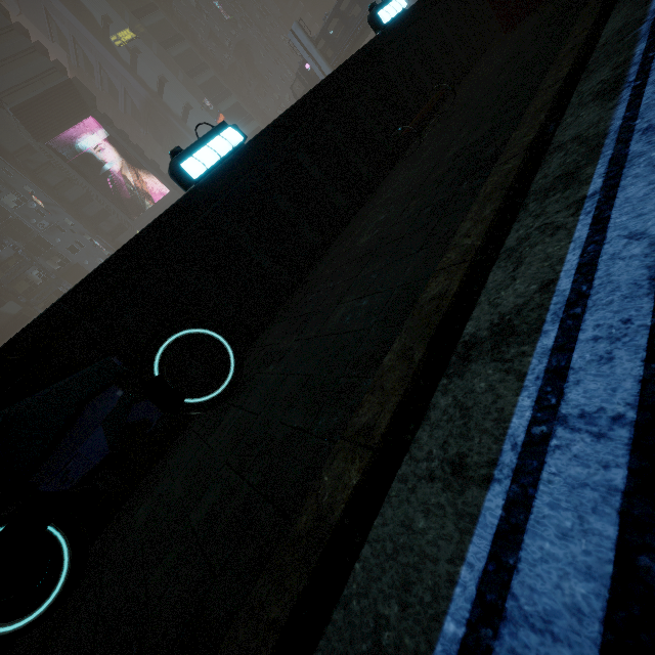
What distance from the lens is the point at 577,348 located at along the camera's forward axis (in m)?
1.10

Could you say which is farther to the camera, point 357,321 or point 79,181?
point 79,181

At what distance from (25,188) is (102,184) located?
72.8 feet

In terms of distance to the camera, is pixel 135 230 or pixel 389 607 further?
pixel 135 230

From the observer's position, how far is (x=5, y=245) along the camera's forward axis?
44.2 m

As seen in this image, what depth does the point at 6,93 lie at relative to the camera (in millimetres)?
42406

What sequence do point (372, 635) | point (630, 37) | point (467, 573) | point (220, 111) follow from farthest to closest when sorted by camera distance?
point (220, 111) > point (630, 37) > point (372, 635) > point (467, 573)

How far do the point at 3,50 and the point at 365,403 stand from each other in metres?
69.1

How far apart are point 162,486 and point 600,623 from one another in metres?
3.44

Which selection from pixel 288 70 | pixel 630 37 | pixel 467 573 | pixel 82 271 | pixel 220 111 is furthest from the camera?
pixel 288 70

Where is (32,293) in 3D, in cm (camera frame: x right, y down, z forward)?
(-4051, -470, 4494)

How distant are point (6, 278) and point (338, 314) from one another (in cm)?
6062

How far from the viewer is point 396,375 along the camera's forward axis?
1.68 metres

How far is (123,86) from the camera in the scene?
71.0 meters

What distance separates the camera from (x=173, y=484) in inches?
118

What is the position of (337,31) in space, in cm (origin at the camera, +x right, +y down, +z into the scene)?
(133, -4043, 4469)

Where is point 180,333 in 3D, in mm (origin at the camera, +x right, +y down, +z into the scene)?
(-1619, 62, 3609)

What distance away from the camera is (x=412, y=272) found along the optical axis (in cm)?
246

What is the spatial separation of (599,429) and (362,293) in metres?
2.14

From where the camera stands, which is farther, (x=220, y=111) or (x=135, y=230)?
(x=220, y=111)

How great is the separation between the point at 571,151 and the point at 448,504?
2.21 meters

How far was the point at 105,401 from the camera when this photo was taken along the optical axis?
3189 mm

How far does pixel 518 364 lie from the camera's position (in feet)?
4.02
